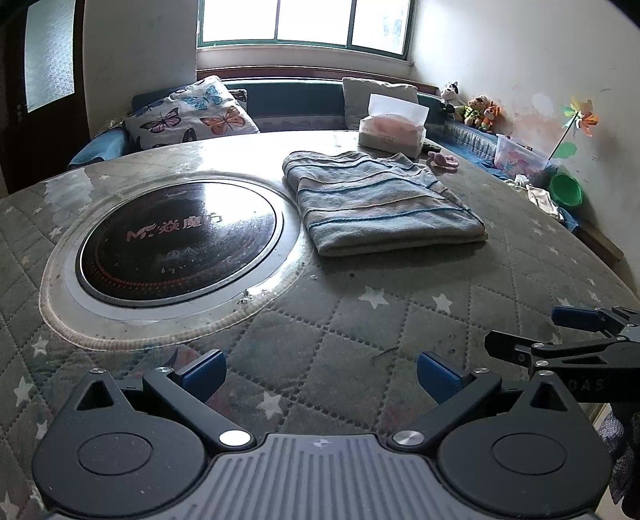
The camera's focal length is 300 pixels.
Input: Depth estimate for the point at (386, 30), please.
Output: ~2167mm
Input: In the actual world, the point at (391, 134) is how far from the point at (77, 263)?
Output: ~547mm
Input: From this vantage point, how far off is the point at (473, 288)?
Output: ~253mm
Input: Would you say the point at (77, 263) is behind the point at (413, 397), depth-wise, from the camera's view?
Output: Yes
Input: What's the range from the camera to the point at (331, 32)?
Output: ~2066mm
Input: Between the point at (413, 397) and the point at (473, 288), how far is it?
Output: ~134mm
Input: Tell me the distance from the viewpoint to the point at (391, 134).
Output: ~513mm
